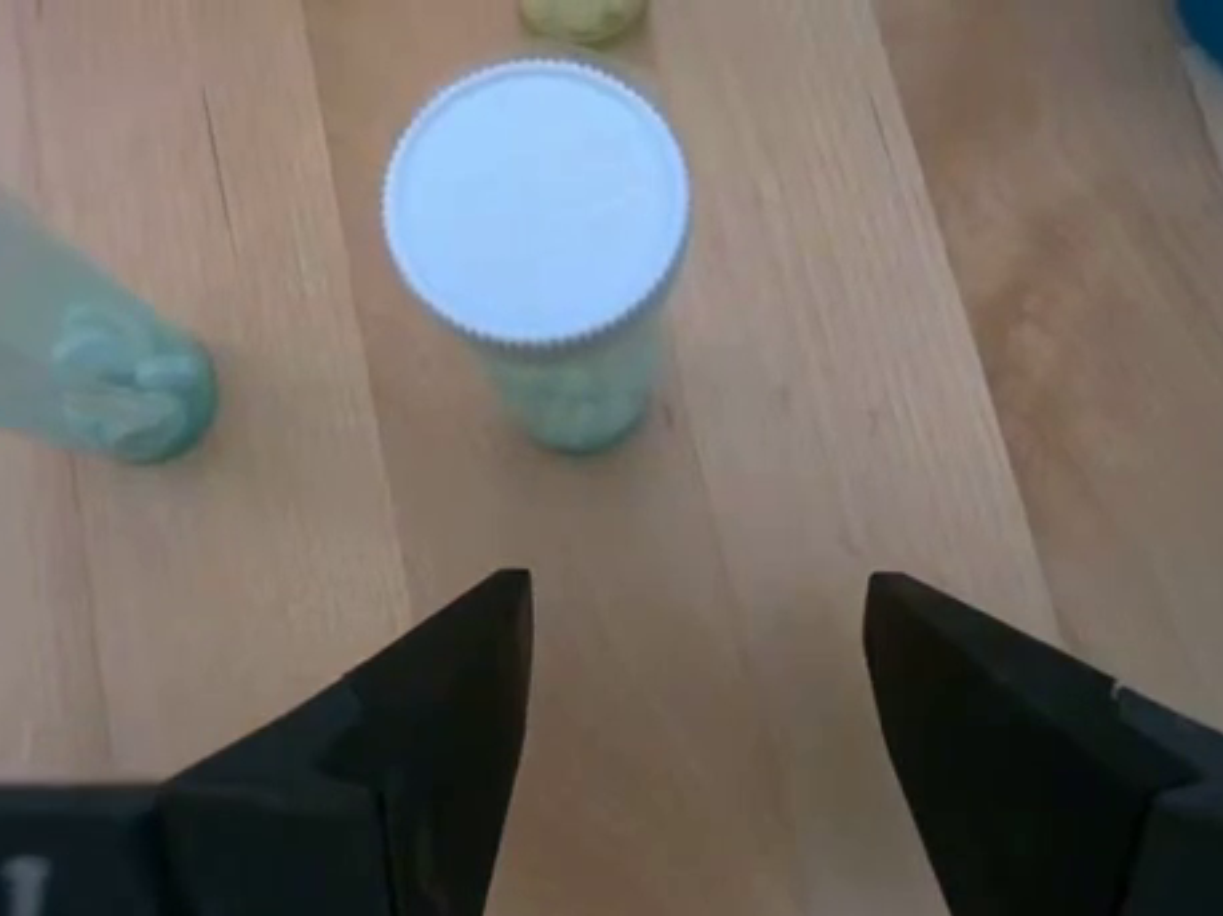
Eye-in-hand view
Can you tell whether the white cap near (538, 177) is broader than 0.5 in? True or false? True.
